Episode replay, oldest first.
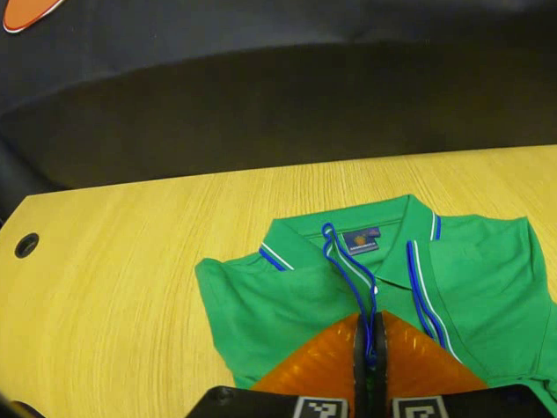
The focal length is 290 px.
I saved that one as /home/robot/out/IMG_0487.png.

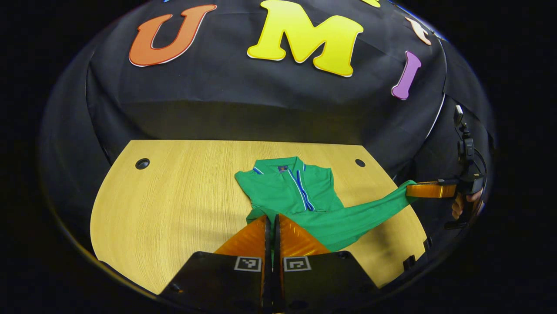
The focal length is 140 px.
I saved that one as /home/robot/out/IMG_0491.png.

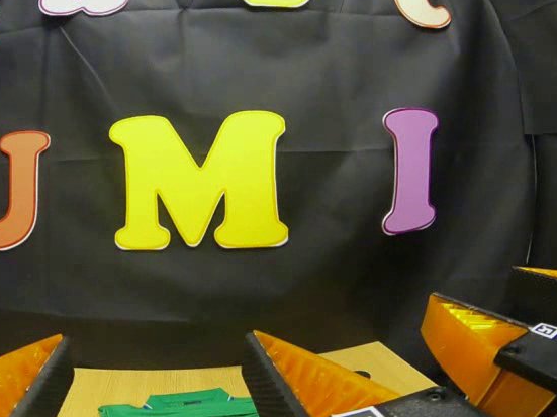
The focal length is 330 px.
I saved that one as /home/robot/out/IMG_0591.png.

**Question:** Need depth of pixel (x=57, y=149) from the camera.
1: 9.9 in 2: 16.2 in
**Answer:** 2

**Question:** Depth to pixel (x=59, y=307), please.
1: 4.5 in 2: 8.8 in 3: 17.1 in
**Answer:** 3

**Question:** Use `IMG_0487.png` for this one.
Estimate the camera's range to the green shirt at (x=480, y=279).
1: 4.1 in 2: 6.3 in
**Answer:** 2

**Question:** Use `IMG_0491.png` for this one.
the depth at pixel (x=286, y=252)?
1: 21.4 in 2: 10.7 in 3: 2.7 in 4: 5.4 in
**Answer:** 3

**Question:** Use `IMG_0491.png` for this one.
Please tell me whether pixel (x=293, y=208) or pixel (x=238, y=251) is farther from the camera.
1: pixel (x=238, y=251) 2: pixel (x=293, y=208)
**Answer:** 2

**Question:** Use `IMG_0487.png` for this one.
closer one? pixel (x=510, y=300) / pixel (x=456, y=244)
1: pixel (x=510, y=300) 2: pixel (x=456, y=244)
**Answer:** 1

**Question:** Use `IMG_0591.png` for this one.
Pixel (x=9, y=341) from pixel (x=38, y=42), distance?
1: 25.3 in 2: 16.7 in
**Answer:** 1

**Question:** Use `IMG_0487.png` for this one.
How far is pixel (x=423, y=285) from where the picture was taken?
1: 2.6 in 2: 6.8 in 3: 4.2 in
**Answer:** 2

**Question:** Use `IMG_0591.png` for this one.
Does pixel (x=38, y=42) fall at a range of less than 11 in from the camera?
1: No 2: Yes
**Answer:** 1

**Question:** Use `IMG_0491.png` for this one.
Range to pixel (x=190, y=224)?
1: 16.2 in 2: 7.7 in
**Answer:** 2

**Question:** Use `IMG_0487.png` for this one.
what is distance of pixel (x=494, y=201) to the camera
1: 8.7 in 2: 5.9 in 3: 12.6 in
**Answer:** 1

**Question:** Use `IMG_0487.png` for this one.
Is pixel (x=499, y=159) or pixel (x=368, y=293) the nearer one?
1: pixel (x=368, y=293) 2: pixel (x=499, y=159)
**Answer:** 1

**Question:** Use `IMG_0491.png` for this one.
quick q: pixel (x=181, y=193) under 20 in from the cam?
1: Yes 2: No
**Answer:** 1

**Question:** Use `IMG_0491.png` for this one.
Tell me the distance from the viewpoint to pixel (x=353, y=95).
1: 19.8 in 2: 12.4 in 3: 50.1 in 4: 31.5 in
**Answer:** 2

